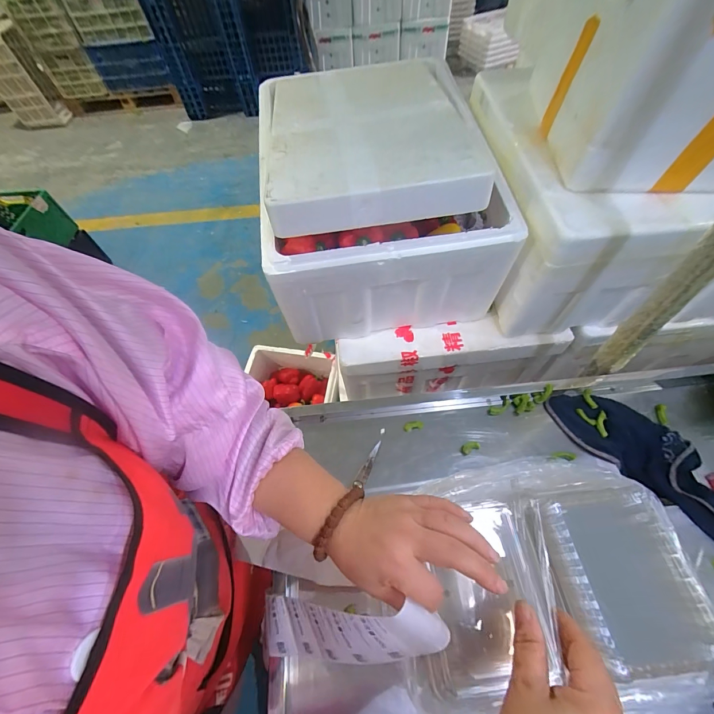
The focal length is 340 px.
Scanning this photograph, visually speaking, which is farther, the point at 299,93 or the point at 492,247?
the point at 299,93

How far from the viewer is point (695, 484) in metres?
0.482

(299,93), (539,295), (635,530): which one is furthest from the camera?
(299,93)

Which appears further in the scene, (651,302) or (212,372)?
(651,302)

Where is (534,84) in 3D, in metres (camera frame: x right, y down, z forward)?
(0.359, -0.550, 0.694)

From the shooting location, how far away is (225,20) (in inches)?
77.85

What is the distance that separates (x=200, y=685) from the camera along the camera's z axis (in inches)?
13.64

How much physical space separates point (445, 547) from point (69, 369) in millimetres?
282

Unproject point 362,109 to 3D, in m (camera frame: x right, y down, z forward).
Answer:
(0.011, -0.477, 0.662)

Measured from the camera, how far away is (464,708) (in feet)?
1.069

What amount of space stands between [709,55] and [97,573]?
0.748 metres

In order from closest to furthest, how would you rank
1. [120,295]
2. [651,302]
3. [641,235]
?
[120,295] → [651,302] → [641,235]

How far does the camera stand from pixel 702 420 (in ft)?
1.834

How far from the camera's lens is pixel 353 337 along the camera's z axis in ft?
2.501

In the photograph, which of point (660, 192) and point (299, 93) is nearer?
point (660, 192)

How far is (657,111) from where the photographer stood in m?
0.453

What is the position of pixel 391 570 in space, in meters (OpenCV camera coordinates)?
(0.026, 0.163, 0.263)

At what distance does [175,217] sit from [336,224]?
1.989 m

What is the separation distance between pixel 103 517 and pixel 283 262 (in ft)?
1.431

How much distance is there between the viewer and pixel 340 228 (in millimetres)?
531

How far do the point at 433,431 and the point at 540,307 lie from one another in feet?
1.088

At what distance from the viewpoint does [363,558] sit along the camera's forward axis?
10.99 inches

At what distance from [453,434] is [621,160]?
47.8cm
